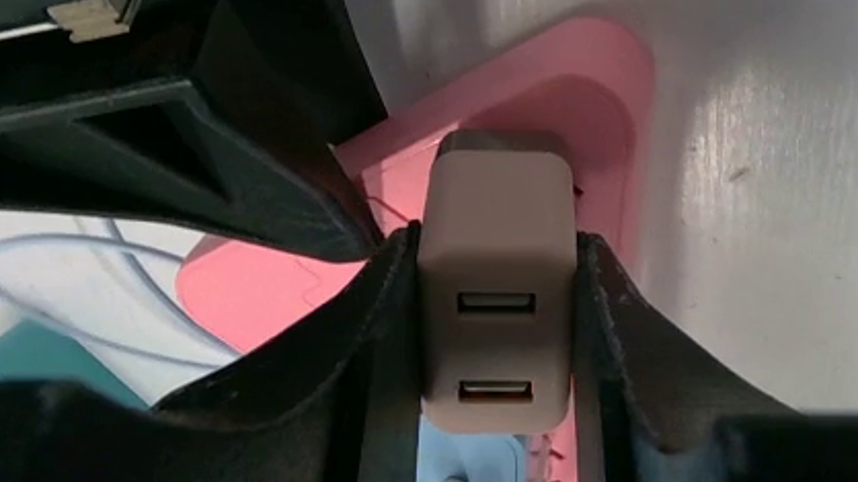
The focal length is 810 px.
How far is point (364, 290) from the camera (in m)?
0.107
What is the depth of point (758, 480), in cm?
3.2
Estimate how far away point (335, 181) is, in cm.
16.7
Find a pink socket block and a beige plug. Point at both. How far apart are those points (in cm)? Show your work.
Pink socket block: at (575, 83), depth ≈ 15.9 cm
Beige plug: at (497, 247), depth ≈ 13.0 cm
Difference in the image plane ≈ 3.2 cm
Depth difference = 15.9 − 13.0 = 2.9 cm
Total distance = √(difference in the image plane² + depth difference²) = √(3.2² + 2.9²) = 4.3 cm
